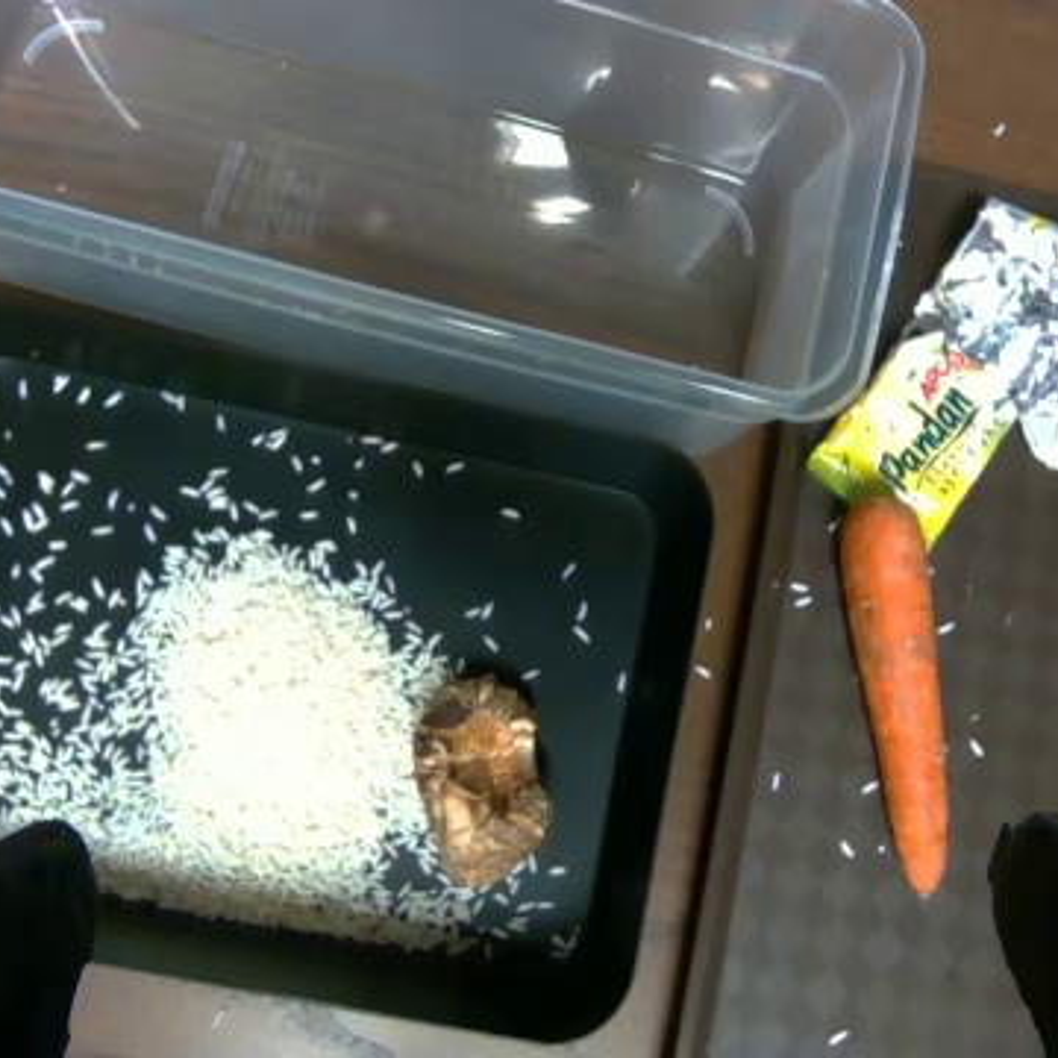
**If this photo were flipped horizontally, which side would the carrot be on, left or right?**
left

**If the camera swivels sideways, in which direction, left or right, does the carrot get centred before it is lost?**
right

